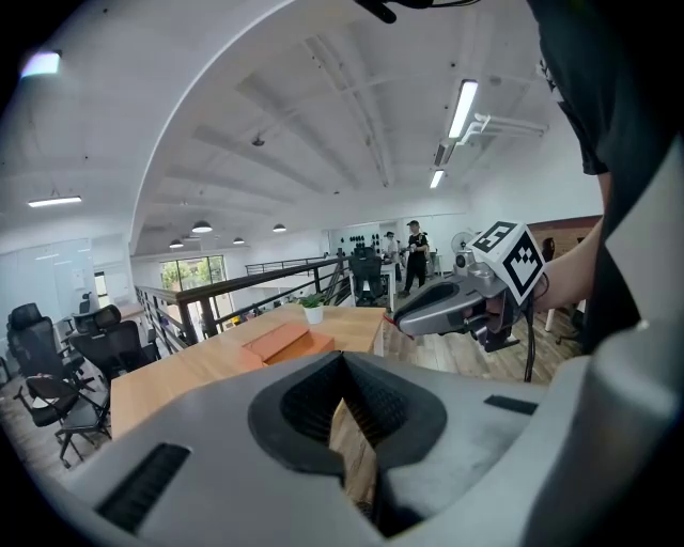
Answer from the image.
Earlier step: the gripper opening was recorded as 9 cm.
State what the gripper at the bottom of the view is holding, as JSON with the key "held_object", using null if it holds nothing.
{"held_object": null}

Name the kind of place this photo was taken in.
An open-plan office or workshop

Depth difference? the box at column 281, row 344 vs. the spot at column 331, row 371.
~46cm.

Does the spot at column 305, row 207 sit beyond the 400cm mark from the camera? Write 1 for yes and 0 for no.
1

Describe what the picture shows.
A fisheye view over a grey gripper shows a wooden table with a flat orange box and a small potted plant, a second hand-held gripper with black-and-white markers on the right, and office chairs, railings and people in the background.

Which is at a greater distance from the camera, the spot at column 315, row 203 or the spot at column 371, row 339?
The spot at column 315, row 203.

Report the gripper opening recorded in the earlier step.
9 cm

